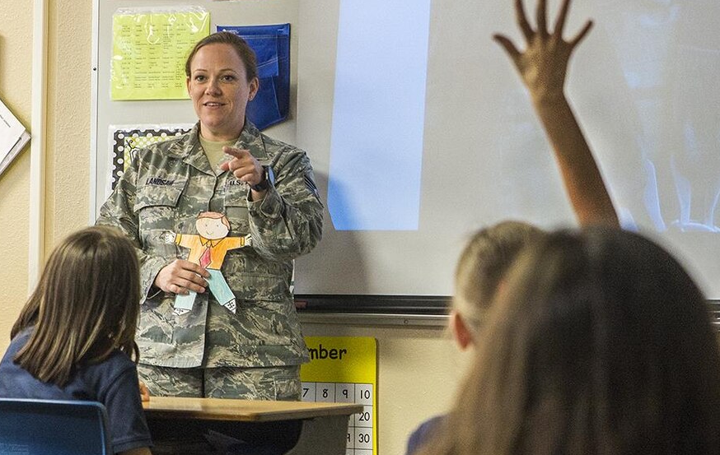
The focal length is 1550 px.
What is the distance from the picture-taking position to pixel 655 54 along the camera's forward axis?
14.4ft

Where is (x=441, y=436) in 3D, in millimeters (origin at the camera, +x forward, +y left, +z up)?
(1080, -57, -147)

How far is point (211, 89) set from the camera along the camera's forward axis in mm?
4563

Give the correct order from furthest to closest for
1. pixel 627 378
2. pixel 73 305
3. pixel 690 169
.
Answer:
pixel 690 169 → pixel 73 305 → pixel 627 378

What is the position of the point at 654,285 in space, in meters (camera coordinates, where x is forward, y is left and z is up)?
(1.00, -0.19, -0.04)

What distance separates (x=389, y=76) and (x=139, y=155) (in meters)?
0.80

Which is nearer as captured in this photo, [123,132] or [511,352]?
[511,352]

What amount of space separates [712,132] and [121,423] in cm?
207

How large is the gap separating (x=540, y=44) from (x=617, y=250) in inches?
51.4

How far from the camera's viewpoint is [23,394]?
121 inches

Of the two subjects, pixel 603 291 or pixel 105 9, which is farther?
pixel 105 9

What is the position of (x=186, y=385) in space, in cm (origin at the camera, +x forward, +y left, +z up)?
(455, 51, -46)

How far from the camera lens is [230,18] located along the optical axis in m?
4.90

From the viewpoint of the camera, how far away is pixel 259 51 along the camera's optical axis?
4838 millimetres

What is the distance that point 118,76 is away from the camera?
5.03 m

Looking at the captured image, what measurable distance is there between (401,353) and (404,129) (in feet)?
2.23

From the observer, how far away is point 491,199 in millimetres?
4557

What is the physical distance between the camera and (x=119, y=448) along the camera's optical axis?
9.69 feet

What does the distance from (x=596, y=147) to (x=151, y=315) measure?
1.40 metres

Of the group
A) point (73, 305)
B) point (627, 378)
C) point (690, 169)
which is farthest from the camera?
point (690, 169)

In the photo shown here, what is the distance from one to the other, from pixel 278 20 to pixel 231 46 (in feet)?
0.99

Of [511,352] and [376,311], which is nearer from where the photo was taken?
[511,352]

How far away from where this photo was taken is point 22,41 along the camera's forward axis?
518cm
